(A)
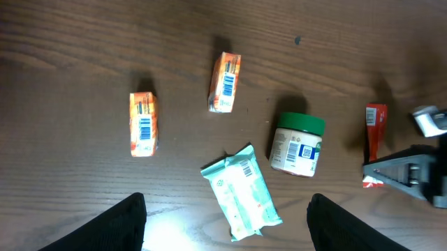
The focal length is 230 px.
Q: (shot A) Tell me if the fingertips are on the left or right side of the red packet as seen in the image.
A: left
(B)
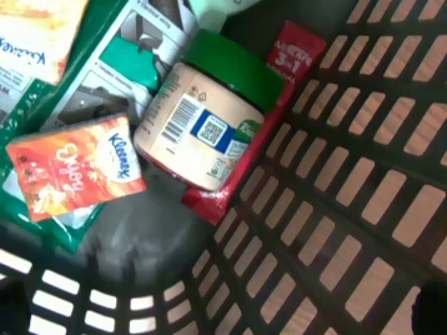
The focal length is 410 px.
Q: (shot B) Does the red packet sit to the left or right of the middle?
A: right
